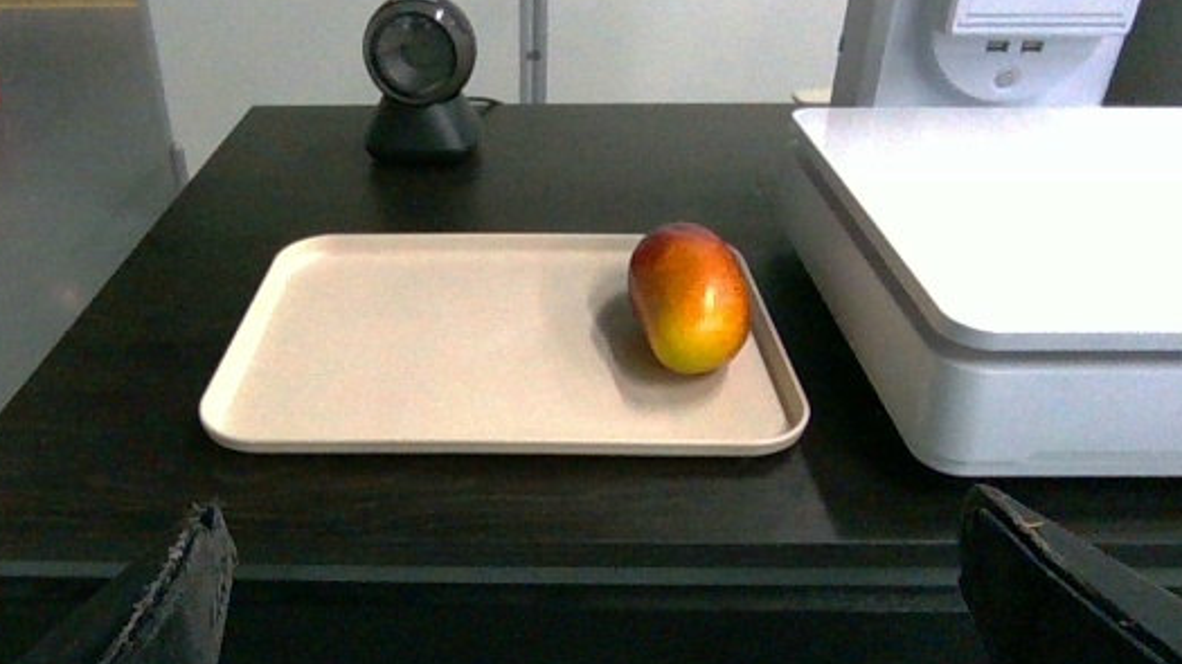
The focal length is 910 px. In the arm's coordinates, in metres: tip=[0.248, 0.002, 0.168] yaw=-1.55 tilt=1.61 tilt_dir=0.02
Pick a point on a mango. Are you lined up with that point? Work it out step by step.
Mango: at (687, 300)
Going straight down, the gripper lands: below the picture
Error right in the picture ≈ 0.085 m
Error up in the picture ≈ 0.332 m
Picture right, in the arm's axes = (cos(yaw), sin(yaw)) = (cos(-1.55), sin(-1.55)) = (0.021, -1.000)
Picture up, in the arm's axes = (-sin(yaw), cos(yaw)) = (1.000, 0.021)
Move = error right × picture right + error up × picture up = 0.085 × (0.021, -1.000) + 0.332 × (1.000, 0.021) = (0.334, -0.078) m
Goal = tip + move = (0.248, 0.002) + (0.334, -0.078) = (0.582, -0.076) m
Distance to move = √(0.334² + (-0.078)²) = 0.343 m
Lined up (within 0.02 m)? 0.343 ≥ 0.02, so no
